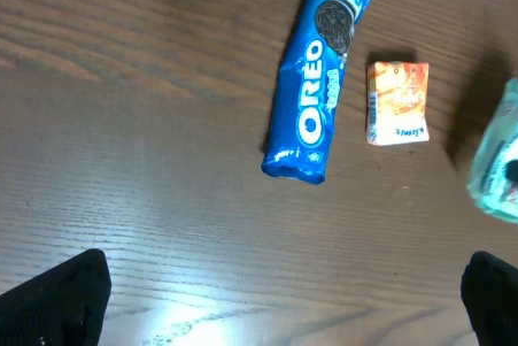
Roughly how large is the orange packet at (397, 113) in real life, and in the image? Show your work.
Physical size ~ 7.2 cm
Opposite edges: (397, 62), (397, 143)
Size in the image = 143 - 62 = 81 px
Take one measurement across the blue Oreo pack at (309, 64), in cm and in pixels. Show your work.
Physical size ~ 5.3 cm
Opposite edges: (284, 57), (343, 74)
Size in the image = sqrt((343 - 284)**2 + (74 - 57)**2) = 61 px
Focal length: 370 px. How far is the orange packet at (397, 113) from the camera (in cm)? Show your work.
Depth = focal length * physical size / size in the image = 370 * 7.2 / 81 = 32.9 cm
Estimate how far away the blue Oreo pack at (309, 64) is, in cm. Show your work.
Depth = focal length * physical size / size in the image = 370 * 5.3 / 61 = 32.1 cm
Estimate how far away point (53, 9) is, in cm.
27.8
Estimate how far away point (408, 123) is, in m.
0.34
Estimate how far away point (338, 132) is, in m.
0.35
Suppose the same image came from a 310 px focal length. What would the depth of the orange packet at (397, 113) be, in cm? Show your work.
Depth = focal length * physical size / size in the image = 310 * 7.2 / 81 = 27.6 cm
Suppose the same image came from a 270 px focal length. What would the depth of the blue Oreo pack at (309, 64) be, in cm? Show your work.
Depth = focal length * physical size / size in the image = 270 * 5.3 / 61 = 23.5 cm
